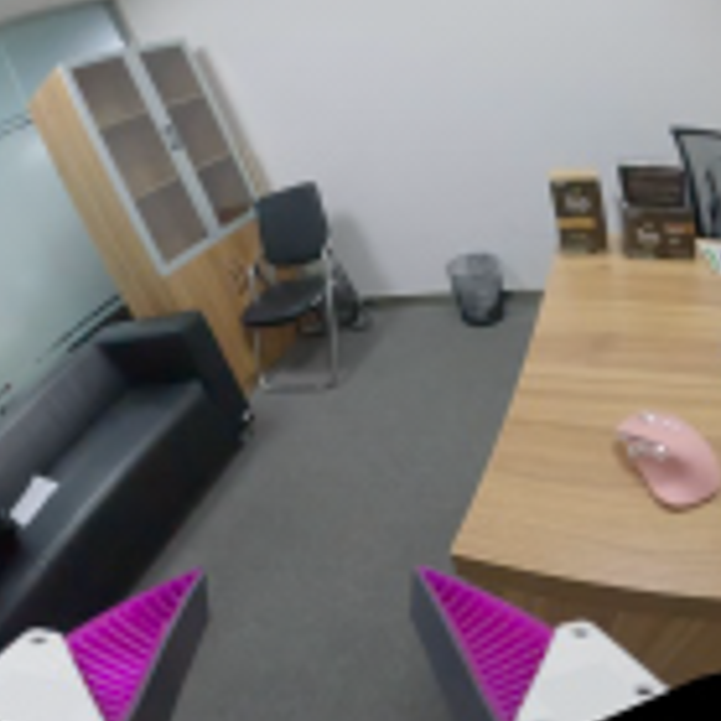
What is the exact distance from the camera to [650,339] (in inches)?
19.79

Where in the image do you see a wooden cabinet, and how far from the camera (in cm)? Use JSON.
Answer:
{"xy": [153, 173], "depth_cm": 175.2}

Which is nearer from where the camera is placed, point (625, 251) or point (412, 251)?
point (625, 251)

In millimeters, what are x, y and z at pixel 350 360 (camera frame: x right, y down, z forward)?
(-46, -2, 2117)

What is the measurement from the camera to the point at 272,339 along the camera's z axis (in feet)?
7.600

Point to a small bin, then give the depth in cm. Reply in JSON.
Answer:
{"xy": [484, 287], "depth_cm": 188.9}

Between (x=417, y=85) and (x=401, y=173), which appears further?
(x=401, y=173)

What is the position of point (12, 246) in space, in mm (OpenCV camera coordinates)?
(-1622, -598, 1648)

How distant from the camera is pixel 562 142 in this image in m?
1.610

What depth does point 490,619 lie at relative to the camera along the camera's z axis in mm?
109

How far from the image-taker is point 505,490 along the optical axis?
397 mm

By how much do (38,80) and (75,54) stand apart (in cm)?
33.0

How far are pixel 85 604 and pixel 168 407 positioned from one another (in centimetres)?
75.7

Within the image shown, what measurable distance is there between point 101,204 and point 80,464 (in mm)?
1118

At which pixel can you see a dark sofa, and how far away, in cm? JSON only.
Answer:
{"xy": [70, 469], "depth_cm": 136.1}

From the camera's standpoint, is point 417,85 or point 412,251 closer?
point 417,85

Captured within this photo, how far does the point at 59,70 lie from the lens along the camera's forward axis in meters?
1.316

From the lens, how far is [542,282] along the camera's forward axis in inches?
79.62

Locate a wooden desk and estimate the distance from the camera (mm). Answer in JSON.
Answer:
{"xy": [599, 531], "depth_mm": 324}

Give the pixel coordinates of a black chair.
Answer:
(298,267)

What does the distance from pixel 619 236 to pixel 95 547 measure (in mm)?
1610

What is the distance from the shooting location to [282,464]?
1617 millimetres
